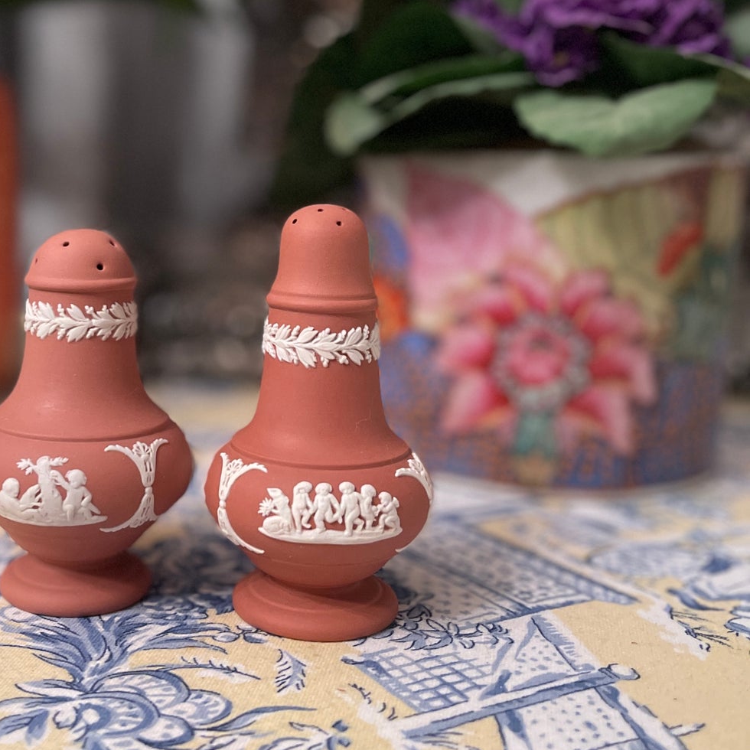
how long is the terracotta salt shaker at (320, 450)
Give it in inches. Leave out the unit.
4.1
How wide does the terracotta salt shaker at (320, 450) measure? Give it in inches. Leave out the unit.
1.9
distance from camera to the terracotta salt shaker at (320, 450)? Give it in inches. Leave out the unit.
14.1
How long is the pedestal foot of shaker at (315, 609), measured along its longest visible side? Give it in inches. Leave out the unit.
1.6
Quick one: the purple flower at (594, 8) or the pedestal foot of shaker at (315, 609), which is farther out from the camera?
purple flower
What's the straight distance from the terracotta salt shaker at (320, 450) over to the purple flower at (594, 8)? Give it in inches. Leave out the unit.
6.9
